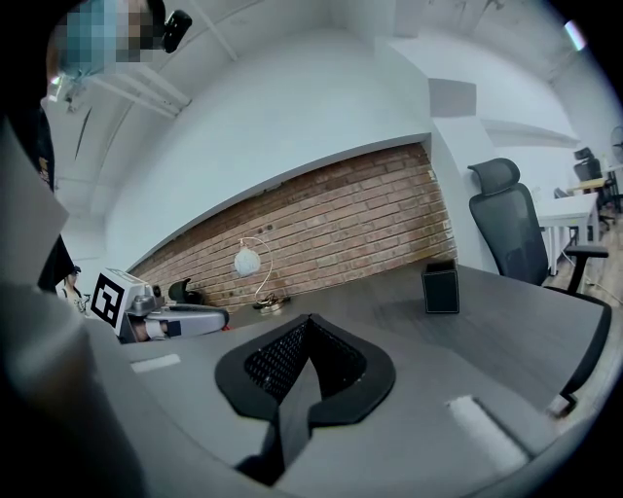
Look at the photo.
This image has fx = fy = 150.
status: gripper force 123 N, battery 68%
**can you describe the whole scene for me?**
it's a fisheye view of an office-like room, with a dark gripper in front of a grey desk. there's a black square container and a small white round lamp-like thing on the desk, with a brick wall section behind them. a mesh-back chair sits on the right, and a device with a black and white square marker is on the left.

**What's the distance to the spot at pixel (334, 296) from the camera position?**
about 671 millimeters

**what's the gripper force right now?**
the gripper force is 123 N.

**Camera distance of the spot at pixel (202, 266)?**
about 1012 millimeters

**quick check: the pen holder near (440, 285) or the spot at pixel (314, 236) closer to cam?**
the pen holder near (440, 285)

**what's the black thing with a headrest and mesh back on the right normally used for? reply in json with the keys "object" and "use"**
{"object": "office chair", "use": "sitting at a desk"}

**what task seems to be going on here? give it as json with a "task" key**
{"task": "using grippers at a desk, probably to handle items on it"}

